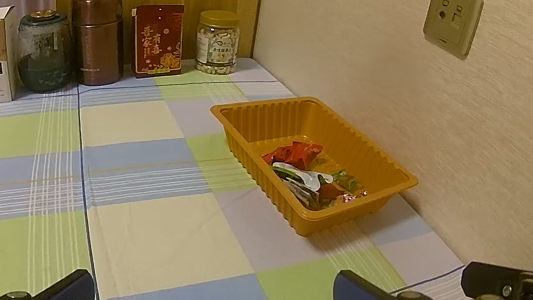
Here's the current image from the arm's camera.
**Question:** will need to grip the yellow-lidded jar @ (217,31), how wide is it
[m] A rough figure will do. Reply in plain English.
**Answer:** About 0.10m, judging by the image.

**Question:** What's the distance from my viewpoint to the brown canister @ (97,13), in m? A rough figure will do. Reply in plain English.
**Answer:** 0.67m from the camera.

